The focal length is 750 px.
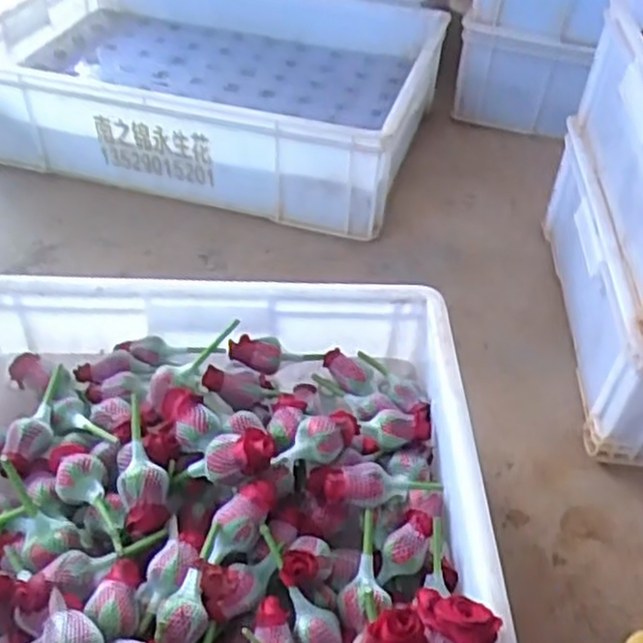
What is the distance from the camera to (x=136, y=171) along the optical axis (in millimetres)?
1015

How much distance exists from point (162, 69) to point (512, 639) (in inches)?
37.78

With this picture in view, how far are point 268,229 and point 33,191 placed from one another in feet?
1.078

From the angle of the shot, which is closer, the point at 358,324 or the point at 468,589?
the point at 468,589

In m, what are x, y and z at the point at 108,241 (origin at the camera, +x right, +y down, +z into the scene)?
(-0.272, -0.102, 0.962)

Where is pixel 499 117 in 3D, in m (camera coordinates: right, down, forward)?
(0.284, -0.326, 1.206)

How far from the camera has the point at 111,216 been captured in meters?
1.004

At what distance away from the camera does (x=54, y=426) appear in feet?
2.029

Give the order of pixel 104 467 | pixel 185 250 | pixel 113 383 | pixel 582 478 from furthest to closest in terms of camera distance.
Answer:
1. pixel 185 250
2. pixel 582 478
3. pixel 113 383
4. pixel 104 467

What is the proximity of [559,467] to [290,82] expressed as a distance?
2.271 ft

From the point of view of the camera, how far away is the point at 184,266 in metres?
0.942

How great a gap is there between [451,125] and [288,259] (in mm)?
420

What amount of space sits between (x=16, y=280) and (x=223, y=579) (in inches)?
13.14

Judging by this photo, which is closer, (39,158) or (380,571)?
(380,571)

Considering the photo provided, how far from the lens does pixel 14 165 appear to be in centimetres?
106.7

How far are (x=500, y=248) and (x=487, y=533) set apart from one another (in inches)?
22.33

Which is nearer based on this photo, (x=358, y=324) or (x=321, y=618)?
(x=321, y=618)

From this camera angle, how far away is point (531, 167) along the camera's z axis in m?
1.138

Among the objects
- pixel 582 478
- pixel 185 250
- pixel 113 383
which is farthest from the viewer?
pixel 185 250

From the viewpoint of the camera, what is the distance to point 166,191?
102.6cm

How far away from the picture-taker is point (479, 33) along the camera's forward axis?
1.136 m

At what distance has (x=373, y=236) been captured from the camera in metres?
1.016

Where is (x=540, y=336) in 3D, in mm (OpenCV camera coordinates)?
(263, 18, 903)
